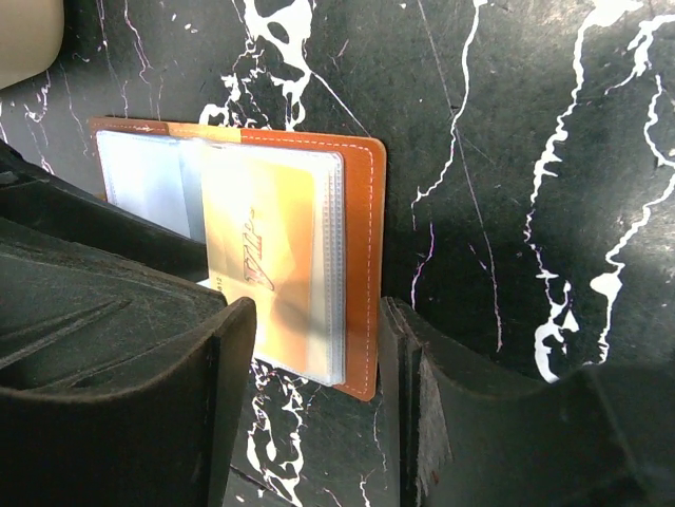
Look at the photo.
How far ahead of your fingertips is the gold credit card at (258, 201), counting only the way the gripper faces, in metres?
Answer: 0.031 metres
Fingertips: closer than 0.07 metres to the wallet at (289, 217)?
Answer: yes
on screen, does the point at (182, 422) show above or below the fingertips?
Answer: below
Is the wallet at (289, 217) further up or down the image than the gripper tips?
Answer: up
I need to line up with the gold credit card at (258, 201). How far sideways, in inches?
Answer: left 0.8 inches
